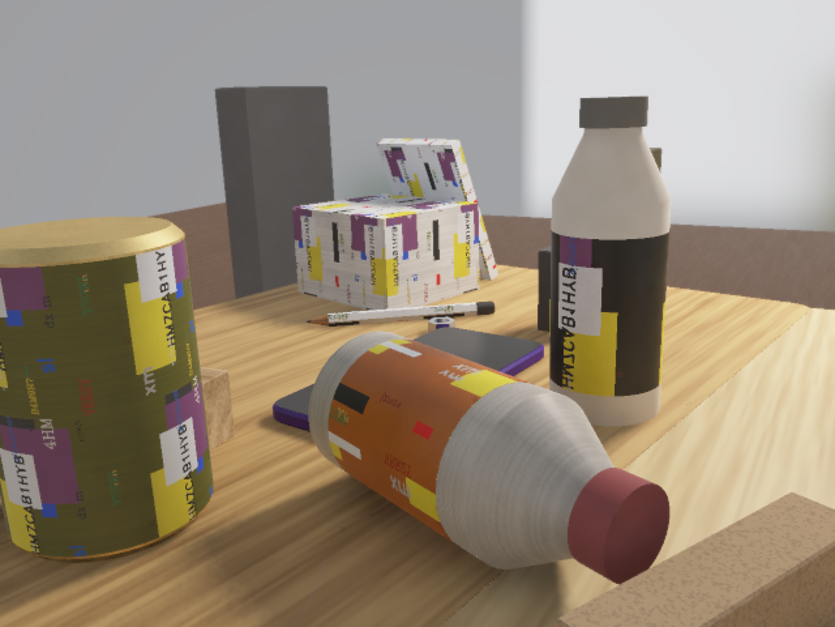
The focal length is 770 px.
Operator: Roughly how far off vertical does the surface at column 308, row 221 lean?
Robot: roughly 0 degrees
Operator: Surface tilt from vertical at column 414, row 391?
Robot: roughly 55 degrees
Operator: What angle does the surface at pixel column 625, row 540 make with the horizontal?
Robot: roughly 90 degrees
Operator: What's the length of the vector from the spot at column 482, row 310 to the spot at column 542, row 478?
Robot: roughly 32.5 centimetres
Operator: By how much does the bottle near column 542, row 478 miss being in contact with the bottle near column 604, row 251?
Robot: roughly 6.8 centimetres
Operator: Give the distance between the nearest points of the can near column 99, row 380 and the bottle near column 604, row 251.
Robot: roughly 16.5 centimetres
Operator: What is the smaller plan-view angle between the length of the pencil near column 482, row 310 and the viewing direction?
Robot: roughly 81 degrees
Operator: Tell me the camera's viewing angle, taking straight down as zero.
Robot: roughly 74 degrees
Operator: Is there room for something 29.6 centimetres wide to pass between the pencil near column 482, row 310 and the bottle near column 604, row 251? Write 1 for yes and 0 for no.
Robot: 0
